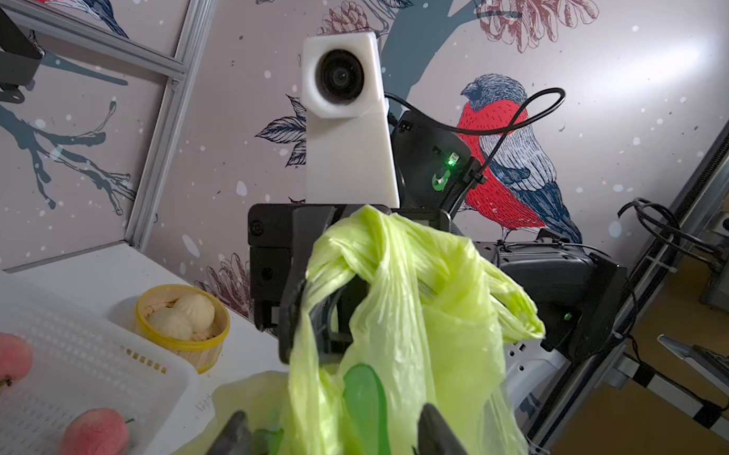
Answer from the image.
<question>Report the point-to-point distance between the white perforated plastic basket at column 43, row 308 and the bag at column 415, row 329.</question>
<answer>55.5 centimeters</answer>
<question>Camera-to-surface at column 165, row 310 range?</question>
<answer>57.5 centimeters</answer>
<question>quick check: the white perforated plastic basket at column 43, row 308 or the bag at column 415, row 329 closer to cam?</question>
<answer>The bag</answer>
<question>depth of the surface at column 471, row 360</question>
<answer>12.4 centimeters</answer>
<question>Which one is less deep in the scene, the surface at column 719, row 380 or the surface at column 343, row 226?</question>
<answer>The surface at column 343, row 226</answer>
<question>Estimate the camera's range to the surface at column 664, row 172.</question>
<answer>68.1 centimeters</answer>
